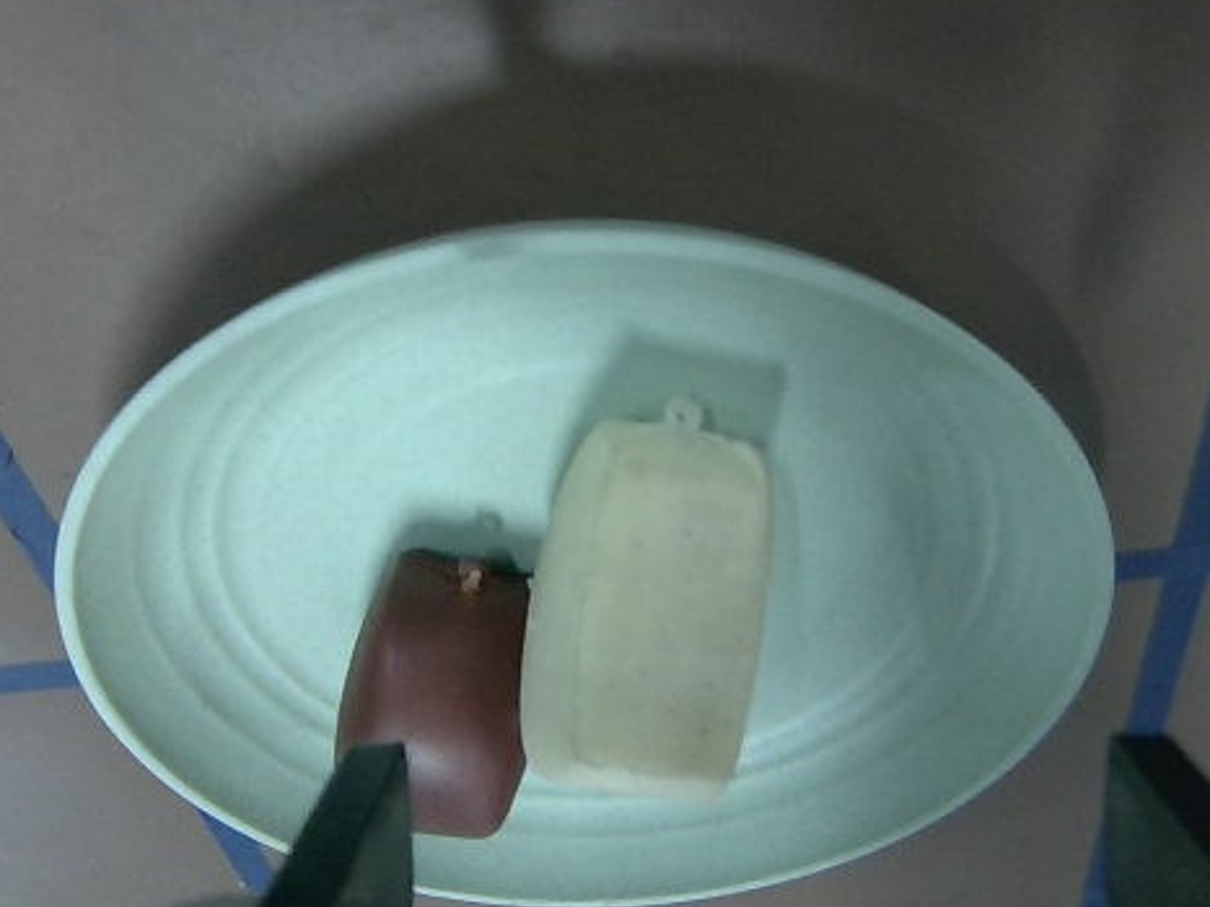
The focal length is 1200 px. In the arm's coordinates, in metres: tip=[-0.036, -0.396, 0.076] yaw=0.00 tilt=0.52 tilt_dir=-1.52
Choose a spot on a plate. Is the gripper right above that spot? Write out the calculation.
Plate: at (405, 402)
Where the gripper would land: (719, 484)
Gap right in the image ≈ -0.056 m
Gap up in the image ≈ 0.003 m
Image right, in the arm's axes = (cos(yaw), sin(yaw)) = (cos(0.00), sin(0.00)) = (1.000, 0.000)
Image up, in the arm's axes = (-sin(yaw), cos(yaw)) = (0.000, 1.000)
Move = gap right * image right + gap up * image up = -0.056 * (1.000, 0.000) + 0.003 * (0.000, 1.000) = (-0.056, 0.003) m
New position = tip + move = (-0.036, -0.396) + (-0.056, 0.003) = (-0.092, -0.393) m
Distance to move = sqrt((-0.056)^2 + 0.003^2) = 0.056 m
Lined up (within 0.02 m)? 0.056 >= 0.02, so no
